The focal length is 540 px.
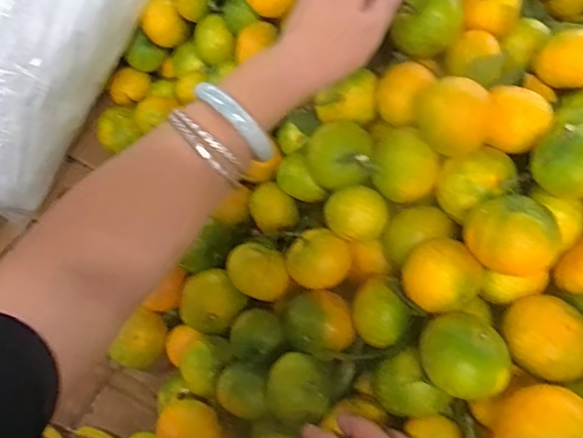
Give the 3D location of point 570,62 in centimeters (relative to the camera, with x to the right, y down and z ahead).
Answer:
(21.8, -12.2, 43.2)

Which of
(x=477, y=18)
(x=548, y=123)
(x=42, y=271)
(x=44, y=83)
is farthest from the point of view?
(x=44, y=83)

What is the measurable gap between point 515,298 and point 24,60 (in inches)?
19.32

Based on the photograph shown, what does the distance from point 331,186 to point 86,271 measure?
20.7 cm

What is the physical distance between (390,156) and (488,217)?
3.64 inches

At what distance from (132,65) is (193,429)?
1.407 feet

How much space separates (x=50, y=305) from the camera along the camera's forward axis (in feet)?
0.973

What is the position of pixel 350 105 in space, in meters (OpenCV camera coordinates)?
(0.048, -0.092, 0.448)

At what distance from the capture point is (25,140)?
21.95 inches

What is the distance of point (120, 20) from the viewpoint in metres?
0.569

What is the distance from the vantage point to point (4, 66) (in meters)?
0.521

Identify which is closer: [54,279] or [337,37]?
[54,279]

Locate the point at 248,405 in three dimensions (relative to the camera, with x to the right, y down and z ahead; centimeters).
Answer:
(-3.3, 14.3, 41.2)

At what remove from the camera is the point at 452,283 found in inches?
14.54

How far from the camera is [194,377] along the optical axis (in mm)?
449

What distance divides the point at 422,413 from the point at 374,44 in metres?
0.260

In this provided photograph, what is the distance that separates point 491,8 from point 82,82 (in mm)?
404

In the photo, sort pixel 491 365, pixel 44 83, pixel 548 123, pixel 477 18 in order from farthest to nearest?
1. pixel 44 83
2. pixel 477 18
3. pixel 548 123
4. pixel 491 365

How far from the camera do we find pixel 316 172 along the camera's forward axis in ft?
1.433

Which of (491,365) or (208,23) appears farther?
(208,23)

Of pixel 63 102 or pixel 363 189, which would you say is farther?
pixel 63 102

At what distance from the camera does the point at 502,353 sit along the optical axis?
354mm

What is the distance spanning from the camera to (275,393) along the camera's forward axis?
0.394m
